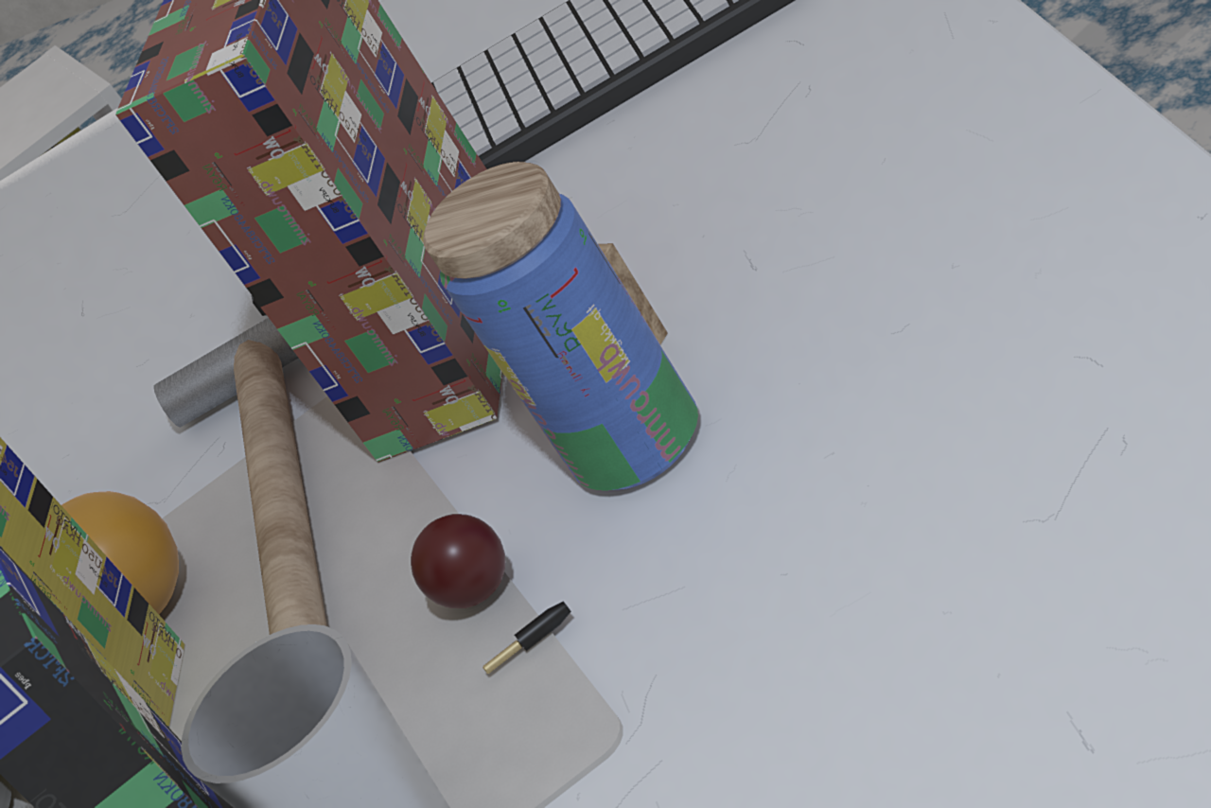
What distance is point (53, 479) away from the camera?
3.794ft

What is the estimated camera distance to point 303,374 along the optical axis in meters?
1.109

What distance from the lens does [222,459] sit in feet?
3.558

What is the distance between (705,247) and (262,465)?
23.7cm

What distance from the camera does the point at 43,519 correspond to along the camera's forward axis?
0.900 metres

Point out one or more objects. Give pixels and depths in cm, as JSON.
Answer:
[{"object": "plug", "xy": [532, 634], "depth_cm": 84.6}, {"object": "jar", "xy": [561, 326], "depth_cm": 84.4}]

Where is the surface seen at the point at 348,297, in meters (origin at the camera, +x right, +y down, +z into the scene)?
(-0.115, -0.048, 0.943)

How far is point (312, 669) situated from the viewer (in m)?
0.772

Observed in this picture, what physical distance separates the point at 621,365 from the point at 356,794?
0.221 meters

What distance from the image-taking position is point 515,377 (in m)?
0.867

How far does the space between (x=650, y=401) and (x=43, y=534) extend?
0.265 m

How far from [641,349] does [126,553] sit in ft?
0.875

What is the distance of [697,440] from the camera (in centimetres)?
90.4

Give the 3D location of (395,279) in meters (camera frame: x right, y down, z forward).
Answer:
(-0.093, -0.055, 0.935)

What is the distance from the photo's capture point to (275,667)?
2.532 feet

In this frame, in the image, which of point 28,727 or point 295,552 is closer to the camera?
point 28,727

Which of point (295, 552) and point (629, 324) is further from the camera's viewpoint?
point (295, 552)

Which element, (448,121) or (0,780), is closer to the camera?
(0,780)
